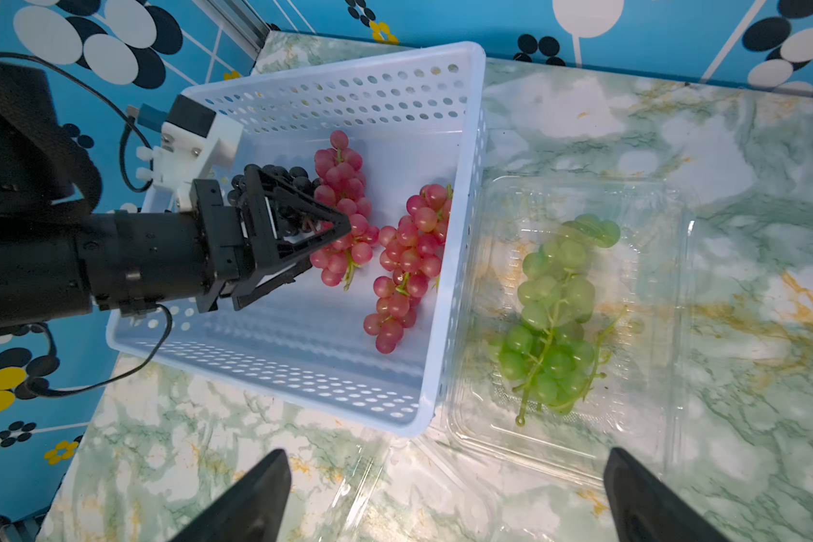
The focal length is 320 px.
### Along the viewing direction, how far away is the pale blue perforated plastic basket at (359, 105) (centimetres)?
Depth: 30.8 cm.

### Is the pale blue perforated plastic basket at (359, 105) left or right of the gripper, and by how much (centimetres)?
Probably 7.9 cm left.

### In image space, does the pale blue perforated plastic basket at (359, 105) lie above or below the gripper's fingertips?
In the image, the pale blue perforated plastic basket at (359, 105) is above the gripper's fingertips.

